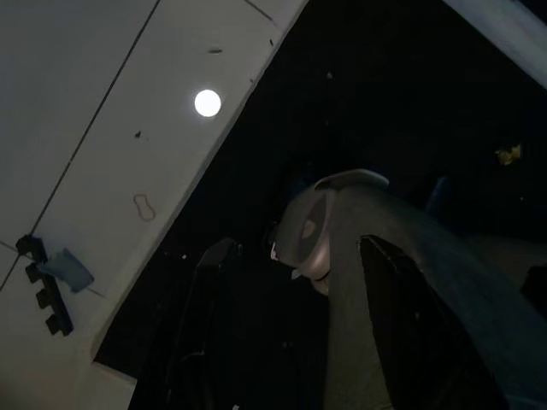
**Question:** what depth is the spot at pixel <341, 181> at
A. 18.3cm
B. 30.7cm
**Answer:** B. 30.7cm

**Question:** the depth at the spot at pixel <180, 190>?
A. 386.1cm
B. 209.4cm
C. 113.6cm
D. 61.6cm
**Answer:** D. 61.6cm

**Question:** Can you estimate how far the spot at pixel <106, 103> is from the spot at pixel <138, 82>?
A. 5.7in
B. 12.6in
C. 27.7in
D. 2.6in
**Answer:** D. 2.6in

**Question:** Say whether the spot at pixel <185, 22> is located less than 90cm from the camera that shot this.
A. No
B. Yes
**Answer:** B. Yes

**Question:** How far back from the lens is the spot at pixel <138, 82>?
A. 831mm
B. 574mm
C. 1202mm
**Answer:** B. 574mm

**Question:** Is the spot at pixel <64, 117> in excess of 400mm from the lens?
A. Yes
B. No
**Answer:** A. Yes

